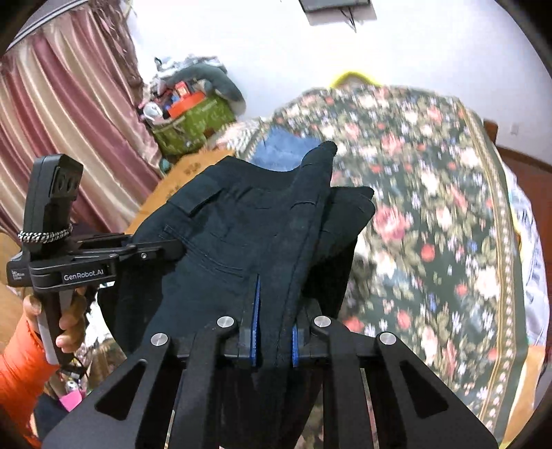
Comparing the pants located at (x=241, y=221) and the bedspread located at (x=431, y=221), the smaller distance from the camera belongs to the pants.
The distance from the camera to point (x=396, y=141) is 42 centimeters.
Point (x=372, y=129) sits 50 centimeters from the camera.
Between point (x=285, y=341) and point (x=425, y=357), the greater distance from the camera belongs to point (x=425, y=357).
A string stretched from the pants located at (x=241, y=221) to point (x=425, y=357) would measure 25 centimeters.
